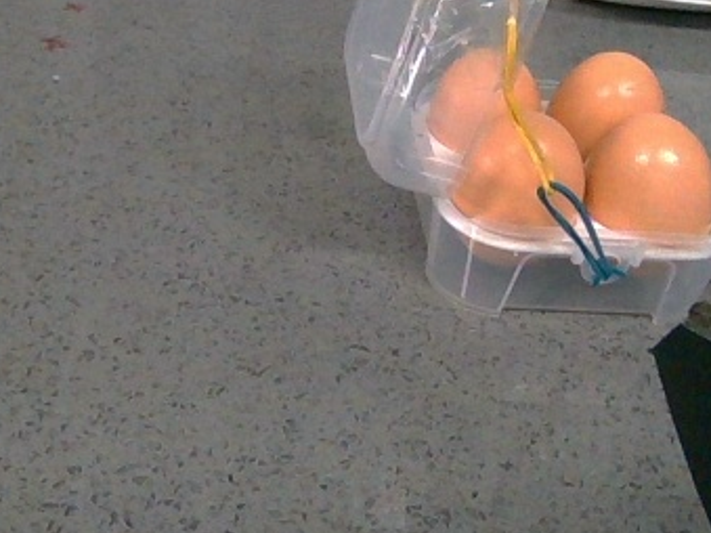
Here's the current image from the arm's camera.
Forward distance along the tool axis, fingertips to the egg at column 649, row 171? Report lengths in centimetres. 14.1 cm.
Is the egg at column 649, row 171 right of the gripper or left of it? Right.
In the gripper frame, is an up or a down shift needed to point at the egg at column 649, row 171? Down.
